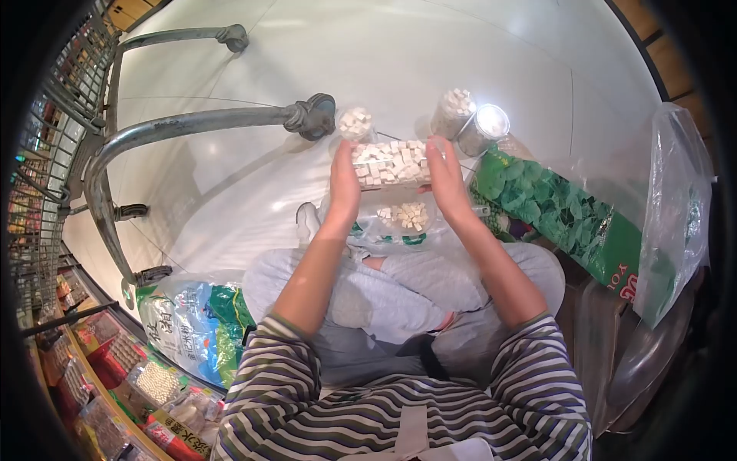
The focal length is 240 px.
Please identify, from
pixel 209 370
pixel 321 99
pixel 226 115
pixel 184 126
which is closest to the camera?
pixel 184 126

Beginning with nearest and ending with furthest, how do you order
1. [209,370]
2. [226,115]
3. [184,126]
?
[184,126] < [226,115] < [209,370]

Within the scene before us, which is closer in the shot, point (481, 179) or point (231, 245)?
point (481, 179)

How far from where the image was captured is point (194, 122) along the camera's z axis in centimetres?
26.0

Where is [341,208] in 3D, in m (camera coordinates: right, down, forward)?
(-0.036, -0.040, 0.335)

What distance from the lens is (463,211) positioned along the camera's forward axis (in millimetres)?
311

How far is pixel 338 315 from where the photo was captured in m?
0.401

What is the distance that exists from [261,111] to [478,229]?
40.5cm

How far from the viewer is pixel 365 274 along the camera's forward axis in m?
0.441

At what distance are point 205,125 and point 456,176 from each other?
40.0 cm

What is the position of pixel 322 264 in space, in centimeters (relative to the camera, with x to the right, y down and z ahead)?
(-6.6, 4.2, 34.7)

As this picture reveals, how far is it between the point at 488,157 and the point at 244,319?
72.1cm

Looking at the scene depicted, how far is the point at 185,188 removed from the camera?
62.3 centimetres

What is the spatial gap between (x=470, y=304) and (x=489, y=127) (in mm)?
351

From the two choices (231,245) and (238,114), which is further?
(231,245)

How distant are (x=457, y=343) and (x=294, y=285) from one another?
324 millimetres

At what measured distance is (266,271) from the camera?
0.379 meters

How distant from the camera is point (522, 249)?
1.173 feet

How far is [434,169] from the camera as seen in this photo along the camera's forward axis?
316 millimetres

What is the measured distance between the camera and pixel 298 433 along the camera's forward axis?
185 mm

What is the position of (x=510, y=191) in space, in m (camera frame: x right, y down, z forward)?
(0.277, -0.085, 0.389)

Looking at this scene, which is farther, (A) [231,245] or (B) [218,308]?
(A) [231,245]

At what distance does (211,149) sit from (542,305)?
92.3 cm
